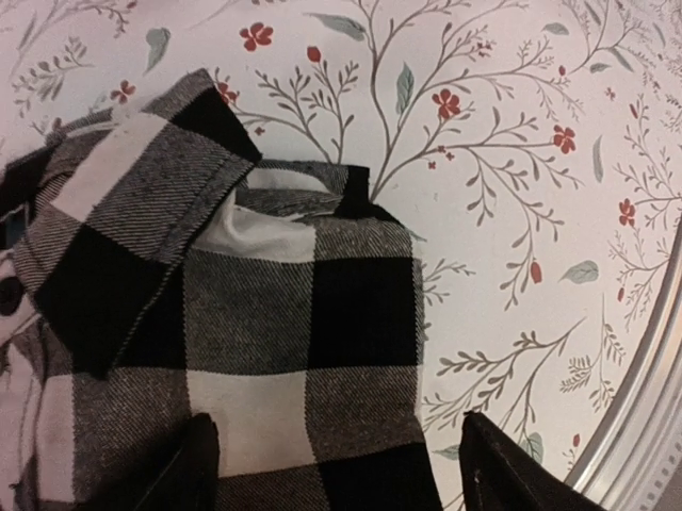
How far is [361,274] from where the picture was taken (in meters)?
0.098

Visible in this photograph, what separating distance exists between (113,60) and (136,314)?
14.1 cm

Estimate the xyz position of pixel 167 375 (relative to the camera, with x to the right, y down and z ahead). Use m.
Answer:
(-0.043, 0.032, 0.082)

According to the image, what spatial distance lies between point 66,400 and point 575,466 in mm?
241

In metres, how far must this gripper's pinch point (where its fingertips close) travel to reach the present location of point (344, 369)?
0.019

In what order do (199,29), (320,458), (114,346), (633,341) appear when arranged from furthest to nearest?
(633,341) > (199,29) > (320,458) > (114,346)

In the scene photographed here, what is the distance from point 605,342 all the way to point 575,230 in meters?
0.067

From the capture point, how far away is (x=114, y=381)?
7.1cm

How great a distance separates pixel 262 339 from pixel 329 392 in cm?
2.4

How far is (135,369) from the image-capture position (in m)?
0.075

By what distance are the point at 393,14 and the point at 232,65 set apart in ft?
0.283

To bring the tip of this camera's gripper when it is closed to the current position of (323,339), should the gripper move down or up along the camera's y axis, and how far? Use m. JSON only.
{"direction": "up", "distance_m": 0.028}

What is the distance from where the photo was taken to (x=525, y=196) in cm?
16.0

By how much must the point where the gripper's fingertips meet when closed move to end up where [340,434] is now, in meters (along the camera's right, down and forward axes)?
(0.000, 0.001, 0.002)

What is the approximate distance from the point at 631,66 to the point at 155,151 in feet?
1.005

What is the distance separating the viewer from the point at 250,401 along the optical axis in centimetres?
9.4

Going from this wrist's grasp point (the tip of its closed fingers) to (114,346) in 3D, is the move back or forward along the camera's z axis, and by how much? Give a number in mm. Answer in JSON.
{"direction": "back", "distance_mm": 23}

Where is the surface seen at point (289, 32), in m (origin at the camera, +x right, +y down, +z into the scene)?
(-0.023, -0.104, 0.151)

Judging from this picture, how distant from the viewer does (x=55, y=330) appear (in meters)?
0.067

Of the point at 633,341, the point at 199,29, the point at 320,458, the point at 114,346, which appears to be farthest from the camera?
the point at 633,341

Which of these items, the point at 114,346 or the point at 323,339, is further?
the point at 323,339

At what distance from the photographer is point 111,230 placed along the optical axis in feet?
0.262

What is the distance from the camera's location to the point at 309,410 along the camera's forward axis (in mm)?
96

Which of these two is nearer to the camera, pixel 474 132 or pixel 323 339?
pixel 323 339

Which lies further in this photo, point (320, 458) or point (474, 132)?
point (474, 132)

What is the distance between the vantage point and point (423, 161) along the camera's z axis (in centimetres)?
15.4

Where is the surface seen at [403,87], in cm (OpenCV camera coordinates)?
(3.0, -7.6, 15.5)
